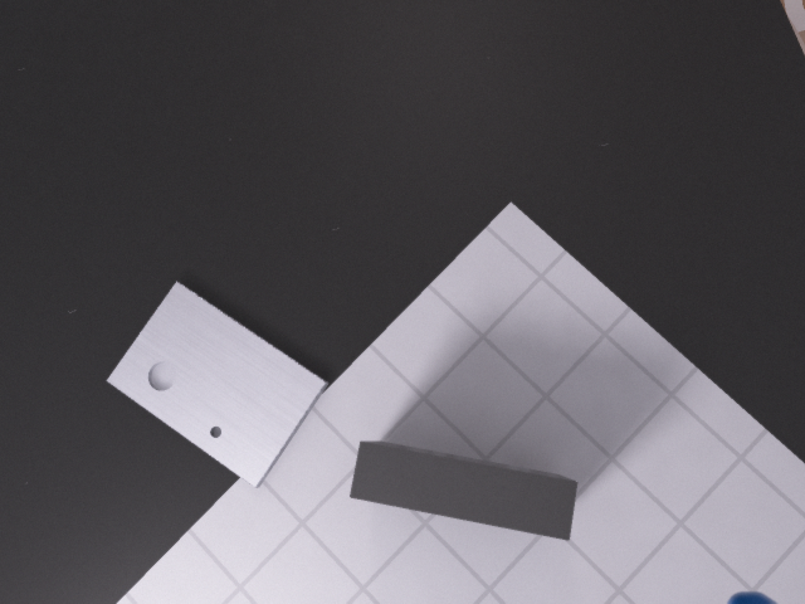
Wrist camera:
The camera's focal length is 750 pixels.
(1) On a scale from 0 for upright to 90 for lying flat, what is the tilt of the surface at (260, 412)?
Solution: 90°.
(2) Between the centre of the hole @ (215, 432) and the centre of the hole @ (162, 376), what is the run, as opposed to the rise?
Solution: 5 cm.
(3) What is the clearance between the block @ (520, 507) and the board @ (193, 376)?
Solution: 5 cm.
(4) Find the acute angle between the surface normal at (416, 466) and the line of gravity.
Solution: 0°.
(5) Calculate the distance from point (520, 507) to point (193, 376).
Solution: 22 cm.
